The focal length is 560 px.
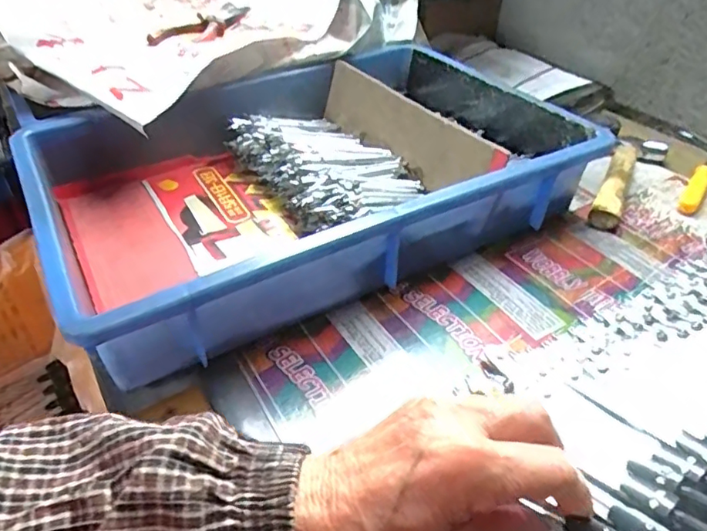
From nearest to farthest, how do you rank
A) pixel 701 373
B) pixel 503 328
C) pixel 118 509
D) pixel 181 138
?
pixel 118 509 < pixel 701 373 < pixel 503 328 < pixel 181 138

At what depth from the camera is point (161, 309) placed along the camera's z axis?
0.31m

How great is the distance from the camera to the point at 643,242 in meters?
0.48

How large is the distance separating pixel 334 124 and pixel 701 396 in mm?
412

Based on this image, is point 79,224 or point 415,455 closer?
point 415,455

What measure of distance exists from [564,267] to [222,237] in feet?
0.93

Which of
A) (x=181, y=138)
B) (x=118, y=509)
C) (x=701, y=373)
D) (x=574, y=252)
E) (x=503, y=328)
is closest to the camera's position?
(x=118, y=509)

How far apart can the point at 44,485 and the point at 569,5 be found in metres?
0.71

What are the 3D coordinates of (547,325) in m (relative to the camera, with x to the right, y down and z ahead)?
(0.137, 0.042, 0.409)

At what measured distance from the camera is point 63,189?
1.646ft

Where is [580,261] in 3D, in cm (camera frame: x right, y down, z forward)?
(18.1, -0.3, 46.2)

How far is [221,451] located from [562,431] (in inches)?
7.16

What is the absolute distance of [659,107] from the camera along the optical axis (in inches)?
24.52

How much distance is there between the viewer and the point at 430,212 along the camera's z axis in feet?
1.29

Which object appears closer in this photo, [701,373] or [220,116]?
[701,373]

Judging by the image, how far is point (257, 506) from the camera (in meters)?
0.22

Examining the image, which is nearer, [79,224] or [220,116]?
[79,224]

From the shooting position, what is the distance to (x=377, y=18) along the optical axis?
600mm

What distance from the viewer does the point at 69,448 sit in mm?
248

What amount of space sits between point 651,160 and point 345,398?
41.6cm

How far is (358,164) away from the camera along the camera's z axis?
0.50 metres

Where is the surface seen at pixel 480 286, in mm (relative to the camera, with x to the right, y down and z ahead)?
(97, 16, 436)

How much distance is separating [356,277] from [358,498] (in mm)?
201
